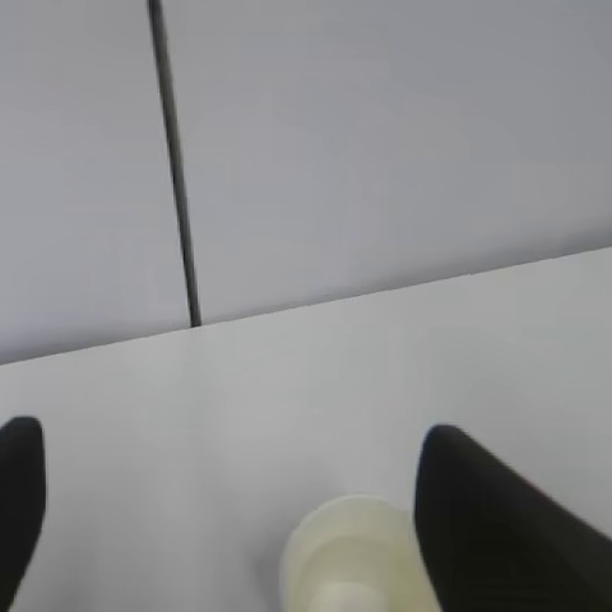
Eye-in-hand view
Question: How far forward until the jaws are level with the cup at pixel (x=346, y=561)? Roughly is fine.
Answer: Around 14 cm

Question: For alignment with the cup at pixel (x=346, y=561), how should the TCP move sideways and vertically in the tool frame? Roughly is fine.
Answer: 6 cm right / 16 cm down

